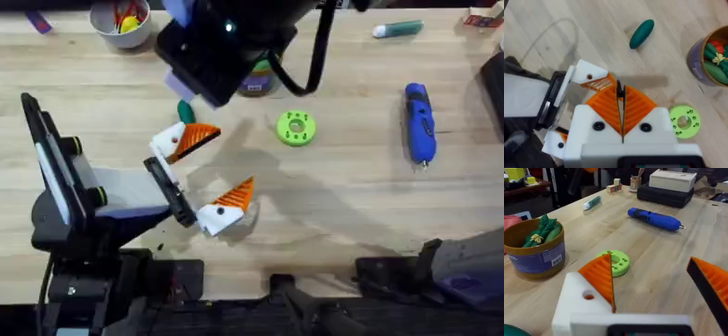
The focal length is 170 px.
Estimate the camera's range to the bucket @ (534,248).
=> approx. 33.3 centimetres
Which lies at a shorter distance from the camera: the surface at (682,291) or the blue screwdriver @ (653,218)?
=> the surface at (682,291)
Depth-wise, the surface at (666,220) or the surface at (584,282): which comes first?
=> the surface at (584,282)
Quick one: depth of the surface at (515,313)?
=> approx. 32.1 centimetres
What distance is the surface at (715,260) from the camera at?
=> approx. 47.1 centimetres
Is the surface at (596,229) more distant from the camera than 25 centimetres? (yes/no)
=> yes
Check whether the distance from the camera to the surface at (508,193) exceeds 70 centimetres. (yes/no)
=> yes
